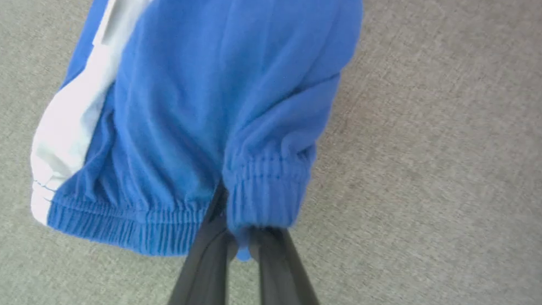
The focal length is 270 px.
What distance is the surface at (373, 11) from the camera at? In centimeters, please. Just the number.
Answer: 14.6
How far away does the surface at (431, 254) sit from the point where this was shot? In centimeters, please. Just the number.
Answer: 14.2
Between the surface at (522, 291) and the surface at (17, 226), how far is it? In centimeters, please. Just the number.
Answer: 29.6
